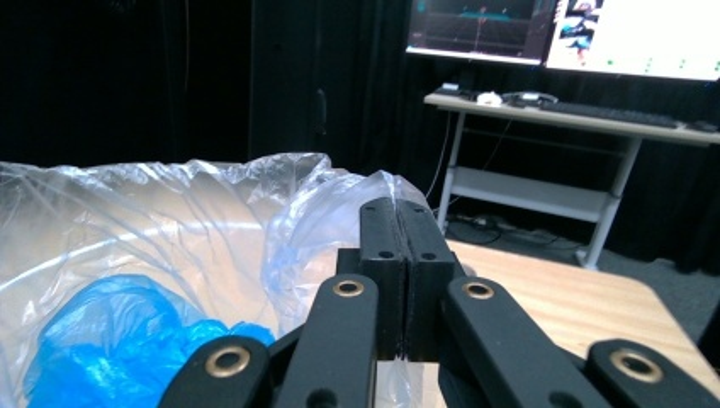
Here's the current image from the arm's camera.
Question: Find the distance between the point at (x=603, y=364) and the camera. A rough figure will do. Don't use digits.
Answer: Five centimetres

Question: What's the camera depth reading for the desk at (x=559, y=116)? A rough figure will do. Don't use digits.
Answer: One hundred thirty-one centimetres

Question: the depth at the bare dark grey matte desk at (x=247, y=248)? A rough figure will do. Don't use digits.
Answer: Not in this picture

